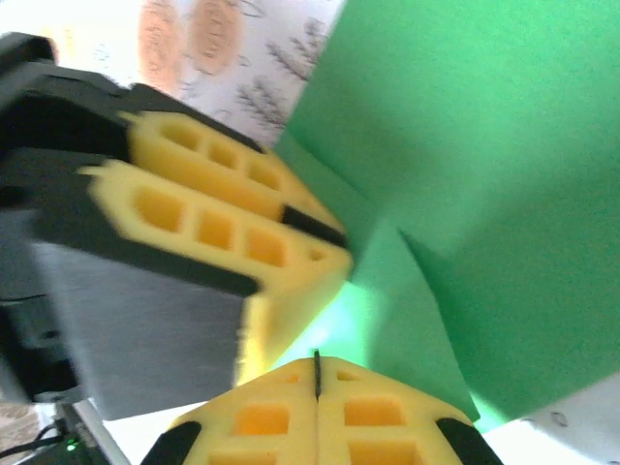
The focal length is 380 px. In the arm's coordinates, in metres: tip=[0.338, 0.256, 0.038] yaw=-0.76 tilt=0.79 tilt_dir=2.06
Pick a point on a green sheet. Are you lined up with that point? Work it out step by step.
Green sheet: at (468, 115)
Going straight down, the gripper lands at: (356, 351)
Offset right in the picture ≈ 0.025 m
Offset up in the picture ≈ 0.061 m
Picture right, in the arm's axes = (cos(yaw), sin(yaw)) = (cos(-0.76), sin(-0.76)) = (0.725, -0.689)
Picture up, in the arm's axes = (-sin(yaw), cos(yaw)) = (0.689, 0.725)
Move = offset right × picture right + offset up × picture up = 0.025 × (0.725, -0.689) + 0.061 × (0.689, 0.725) = (0.060, 0.027) m
Target = tip + move = (0.338, 0.256) + (0.060, 0.027) = (0.398, 0.283) m
Distance to move = √(0.060² + 0.027²) = 0.066 m
Lined up (within 0.02 m)? 0.066 ≥ 0.02, so no
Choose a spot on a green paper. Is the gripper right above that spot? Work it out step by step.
Green paper: at (382, 325)
Going straight down, the gripper lands at: (356, 351)
Offset right in the picture ≈ 0.008 m
Offset up in the picture ≈ 0.010 m
Picture right, in the arm's axes = (cos(yaw), sin(yaw)) = (cos(-0.76), sin(-0.76)) = (0.725, -0.689)
Picture up, in the arm's axes = (-sin(yaw), cos(yaw)) = (0.689, 0.725)
Move = offset right × picture right + offset up × picture up = 0.008 × (0.725, -0.689) + 0.010 × (0.689, 0.725) = (0.013, 0.002) m
Target = tip + move = (0.338, 0.256) + (0.013, 0.002) = (0.351, 0.258) m
Distance to move = √(0.013² + 0.002²) = 0.013 m
Lined up (within 0.02 m)? 0.013 < 0.02, so yes
